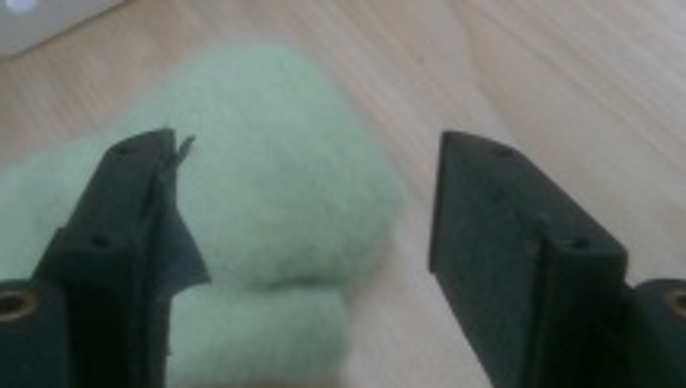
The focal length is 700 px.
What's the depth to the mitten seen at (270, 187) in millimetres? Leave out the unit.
148
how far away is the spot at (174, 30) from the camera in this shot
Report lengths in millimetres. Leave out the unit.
197
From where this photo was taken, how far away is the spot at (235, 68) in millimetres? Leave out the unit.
173
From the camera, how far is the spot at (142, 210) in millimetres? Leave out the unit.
78
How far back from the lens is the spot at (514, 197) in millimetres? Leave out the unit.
83
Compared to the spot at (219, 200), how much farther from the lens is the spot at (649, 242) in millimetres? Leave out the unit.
37
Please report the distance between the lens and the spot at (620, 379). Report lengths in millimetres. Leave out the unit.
75
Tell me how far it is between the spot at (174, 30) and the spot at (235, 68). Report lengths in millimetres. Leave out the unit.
36
